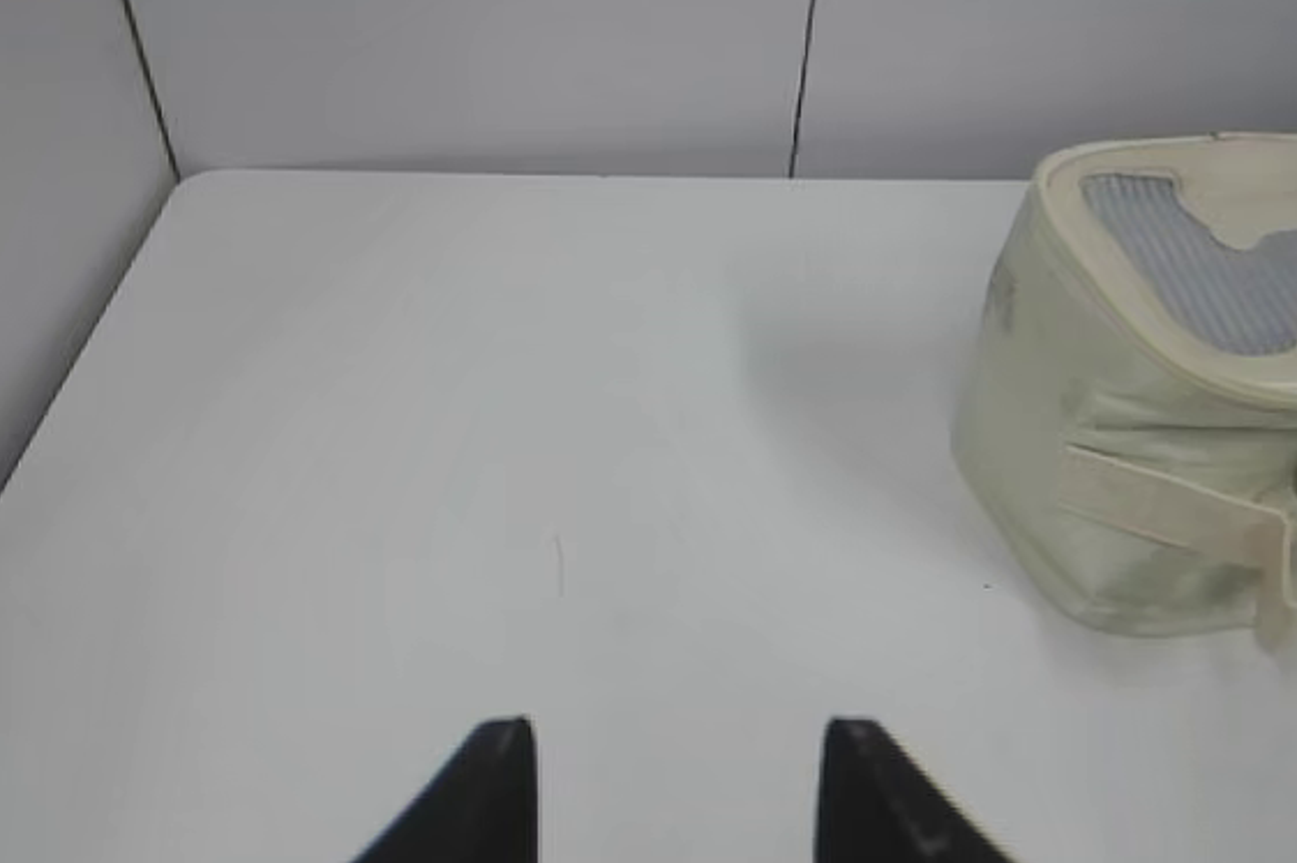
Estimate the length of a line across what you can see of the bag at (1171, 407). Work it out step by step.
True size ≈ 19.9 cm
Edge pixels: (1171, 139), (1171, 635)
Size in pixels = 635 - 139 = 496 px
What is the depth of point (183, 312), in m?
0.62
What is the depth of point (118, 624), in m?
0.47
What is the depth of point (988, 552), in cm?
50.4
